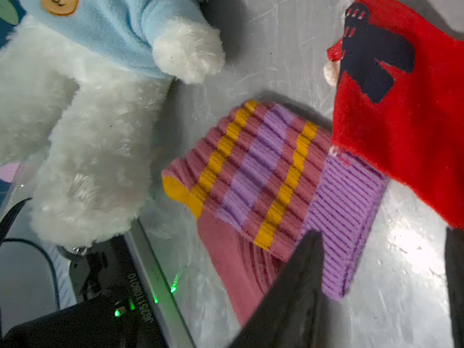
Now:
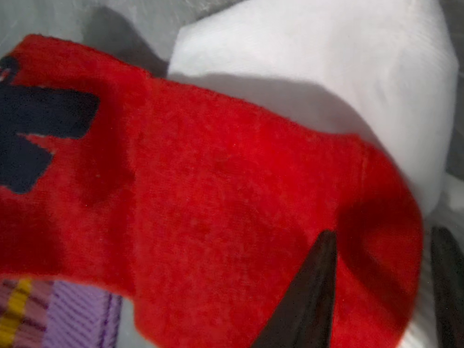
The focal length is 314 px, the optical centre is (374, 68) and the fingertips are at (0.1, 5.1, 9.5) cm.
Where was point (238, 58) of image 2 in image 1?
out of view
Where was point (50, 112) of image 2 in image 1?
[393, 49]
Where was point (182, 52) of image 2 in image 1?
out of view
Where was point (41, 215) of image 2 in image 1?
[383, 122]
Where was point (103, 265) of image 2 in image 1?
[416, 171]
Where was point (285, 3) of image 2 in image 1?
out of view
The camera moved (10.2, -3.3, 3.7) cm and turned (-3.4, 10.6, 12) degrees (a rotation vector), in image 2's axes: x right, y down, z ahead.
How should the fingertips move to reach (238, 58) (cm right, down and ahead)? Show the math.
Same point in image 1: out of view, so can't triangulate
Depth ≈ 11.2 cm
Right of the camera = (x - centre x) · depth / focal length = (238 - 374) · 11.2 / 314 = -4.9 cm
Down from the camera = (y - centre y) · depth / focal length = (58 - 68) · 11.2 / 314 = -0.4 cm
Offset = (right, down, depth) - fingertips = (-4.9, -0.4, 11.2) - (0.1, 5.1, 9.5) = (-5.0, -5.5, 1.7) cm
Between the fingers? no
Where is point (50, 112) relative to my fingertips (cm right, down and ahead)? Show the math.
Same point in image 1: (393, 49)
Lens distortion: small
Without the rotation = (393, 49) rotated by (3.4, -10.6, -12) degrees = (329, 33)
Shift in x = 329 - 50 = 279 px
Pixels from centre = 329 - 374 = -45 px
Depth = (focal length · move right - pixels from centre · move ahead) / shift = (314 · 10.2 - (-45) · 3.7) / 279 = (3202.8 - (-166.5)) / 279 = 3369.3 / 279 = 12.1 cm
Right of the camera = (x - centre x) · depth / focal length = (50 - 374) · 12.1 / 314 = -12.5 cm
Down from the camera = (y - centre y) · depth / focal length = (112 - 68) · 12.1 / 314 = 1.7 cm
Offset = (right, down, depth) - fingertips = (-12.5, 1.7, 12.1) - (0.1, 5.1, 9.5) = (-12.6, -3.4, 2.6) cm
Between the fingers? no
